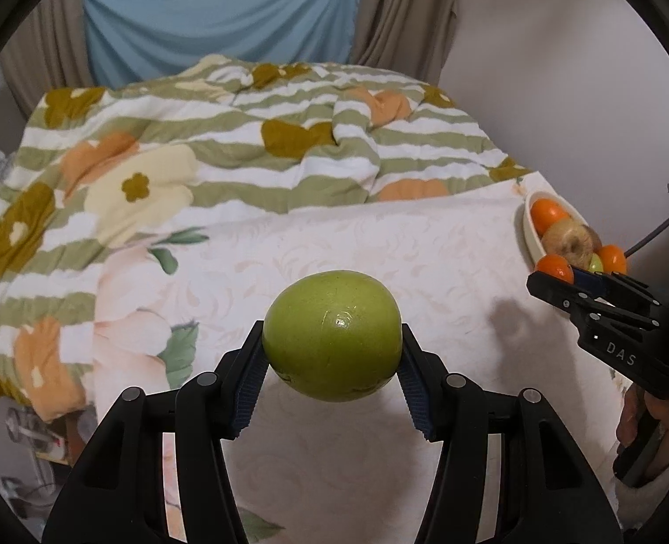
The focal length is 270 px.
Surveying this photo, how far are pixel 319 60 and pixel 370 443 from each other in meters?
1.524

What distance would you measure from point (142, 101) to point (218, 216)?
17.55 inches

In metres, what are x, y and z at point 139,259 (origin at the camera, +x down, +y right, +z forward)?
(-0.009, -0.179, 0.202)

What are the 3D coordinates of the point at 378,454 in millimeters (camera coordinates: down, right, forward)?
(130, 31, 159)

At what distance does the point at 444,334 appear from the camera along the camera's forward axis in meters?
0.211

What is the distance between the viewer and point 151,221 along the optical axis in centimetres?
43.4

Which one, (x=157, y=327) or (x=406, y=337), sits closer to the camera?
(x=406, y=337)

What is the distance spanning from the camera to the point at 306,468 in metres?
0.149

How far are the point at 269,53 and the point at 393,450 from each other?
58.13 inches

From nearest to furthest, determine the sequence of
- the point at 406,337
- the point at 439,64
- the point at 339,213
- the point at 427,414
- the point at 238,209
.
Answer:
the point at 427,414
the point at 406,337
the point at 339,213
the point at 238,209
the point at 439,64

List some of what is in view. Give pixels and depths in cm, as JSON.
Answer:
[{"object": "mandarin", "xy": [555, 268], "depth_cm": 15.0}, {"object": "green apple", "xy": [332, 335], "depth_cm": 8.3}, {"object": "bench", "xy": [423, 262], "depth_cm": 24.4}]

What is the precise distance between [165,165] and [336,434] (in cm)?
56.8

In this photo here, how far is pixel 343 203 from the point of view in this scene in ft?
1.496

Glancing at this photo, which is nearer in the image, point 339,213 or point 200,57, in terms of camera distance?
point 339,213

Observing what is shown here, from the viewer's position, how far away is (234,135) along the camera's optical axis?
0.530 m

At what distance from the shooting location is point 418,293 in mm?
228

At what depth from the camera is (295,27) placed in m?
0.883

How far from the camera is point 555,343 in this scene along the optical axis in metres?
0.219
